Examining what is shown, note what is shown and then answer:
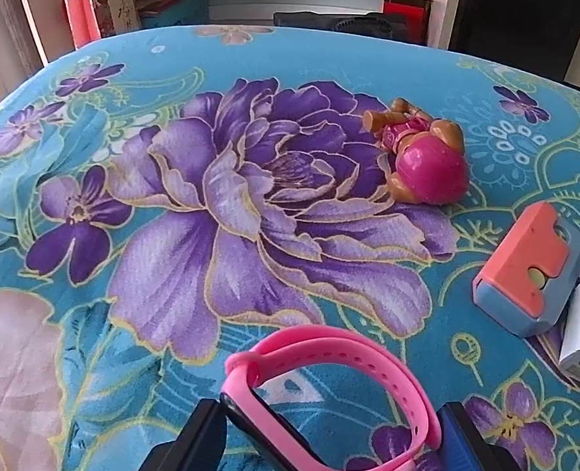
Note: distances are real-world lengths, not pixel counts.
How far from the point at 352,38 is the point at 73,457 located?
376 mm

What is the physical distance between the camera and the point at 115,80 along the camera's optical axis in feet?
1.02

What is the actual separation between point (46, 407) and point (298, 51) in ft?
1.03

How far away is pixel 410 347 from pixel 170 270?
0.367 feet

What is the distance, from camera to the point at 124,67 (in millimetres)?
325

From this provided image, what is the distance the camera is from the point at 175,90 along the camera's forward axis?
0.937 ft

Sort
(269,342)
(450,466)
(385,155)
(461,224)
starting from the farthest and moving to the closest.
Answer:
1. (385,155)
2. (461,224)
3. (269,342)
4. (450,466)

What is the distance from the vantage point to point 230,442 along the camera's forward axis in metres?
0.13

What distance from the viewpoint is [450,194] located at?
0.18 meters

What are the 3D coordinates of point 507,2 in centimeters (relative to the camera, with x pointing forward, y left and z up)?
(88.4, -58.6, 70.1)

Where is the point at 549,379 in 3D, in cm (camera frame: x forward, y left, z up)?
(13.8, -11.2, -5.9)

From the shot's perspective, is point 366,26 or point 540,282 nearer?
point 540,282

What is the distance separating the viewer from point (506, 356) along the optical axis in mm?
146

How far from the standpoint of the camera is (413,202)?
204 mm

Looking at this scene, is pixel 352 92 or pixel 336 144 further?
pixel 352 92

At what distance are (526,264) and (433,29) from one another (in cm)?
106.0

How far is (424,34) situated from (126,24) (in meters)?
0.97

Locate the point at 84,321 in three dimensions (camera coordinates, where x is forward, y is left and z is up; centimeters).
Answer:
(16.3, 9.5, -3.6)

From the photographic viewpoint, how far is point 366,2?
4.315 feet

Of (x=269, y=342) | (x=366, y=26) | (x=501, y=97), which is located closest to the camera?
(x=269, y=342)

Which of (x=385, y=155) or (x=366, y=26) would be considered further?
(x=366, y=26)

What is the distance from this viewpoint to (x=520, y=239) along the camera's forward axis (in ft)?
0.53

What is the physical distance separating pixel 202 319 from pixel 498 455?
12.4 centimetres
